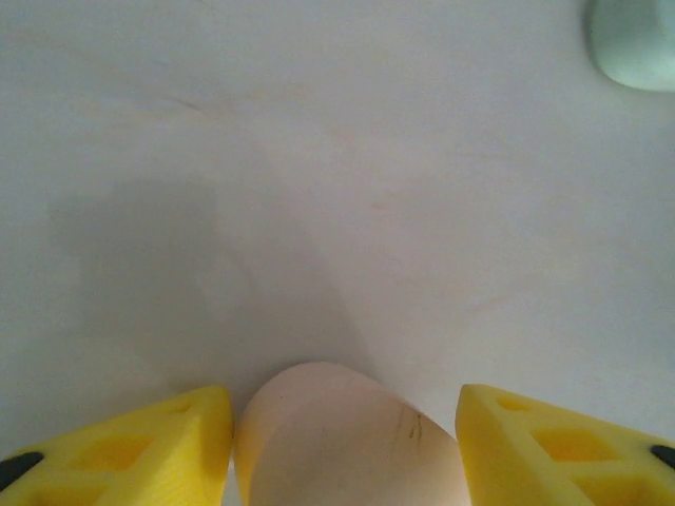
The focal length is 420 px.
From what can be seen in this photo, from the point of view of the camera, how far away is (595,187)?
0.147 meters

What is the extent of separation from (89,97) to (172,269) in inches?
1.53

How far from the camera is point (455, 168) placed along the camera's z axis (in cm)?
12.2

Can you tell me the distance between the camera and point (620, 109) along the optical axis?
0.493ft

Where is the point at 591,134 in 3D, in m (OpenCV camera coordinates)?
(0.089, -0.042, 0.145)

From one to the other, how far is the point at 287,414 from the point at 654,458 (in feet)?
0.198

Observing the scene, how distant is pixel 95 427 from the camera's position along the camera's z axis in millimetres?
70

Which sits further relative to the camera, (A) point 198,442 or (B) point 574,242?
(B) point 574,242

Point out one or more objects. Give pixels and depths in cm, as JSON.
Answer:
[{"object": "pink case", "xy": [348, 456], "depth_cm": 8.2}]

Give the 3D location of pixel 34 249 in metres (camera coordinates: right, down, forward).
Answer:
(-0.060, -0.001, 0.081)

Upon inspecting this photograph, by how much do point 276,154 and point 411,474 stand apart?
0.253 ft

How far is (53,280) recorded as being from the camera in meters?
0.083

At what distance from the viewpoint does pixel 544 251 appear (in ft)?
0.455

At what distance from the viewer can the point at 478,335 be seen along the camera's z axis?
129 mm

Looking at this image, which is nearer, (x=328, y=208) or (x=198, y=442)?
(x=198, y=442)

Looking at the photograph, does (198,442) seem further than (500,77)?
No

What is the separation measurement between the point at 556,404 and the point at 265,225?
0.122 metres

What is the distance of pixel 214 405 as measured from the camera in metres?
0.083
